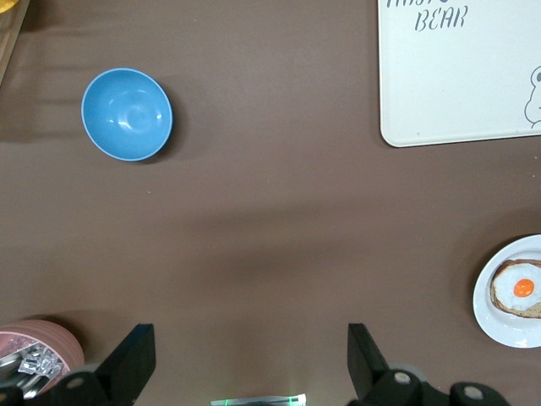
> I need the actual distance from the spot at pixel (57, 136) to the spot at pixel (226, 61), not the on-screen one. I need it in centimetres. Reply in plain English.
The direct distance between the spot at pixel (57, 136) and the spot at pixel (226, 61) works out to 30.9 cm.
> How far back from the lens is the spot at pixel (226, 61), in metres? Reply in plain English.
The distance from the camera to the spot at pixel (226, 61) is 0.521 m.
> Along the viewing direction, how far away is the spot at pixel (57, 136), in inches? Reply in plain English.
The estimated depth of the spot at pixel (57, 136) from the camera is 21.3 in.
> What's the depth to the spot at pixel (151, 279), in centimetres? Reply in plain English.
The depth of the spot at pixel (151, 279) is 59.8 cm.
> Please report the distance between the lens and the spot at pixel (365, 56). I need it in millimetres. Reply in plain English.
The range from the camera to the spot at pixel (365, 56) is 522 mm.
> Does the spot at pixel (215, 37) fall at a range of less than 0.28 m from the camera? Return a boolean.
False
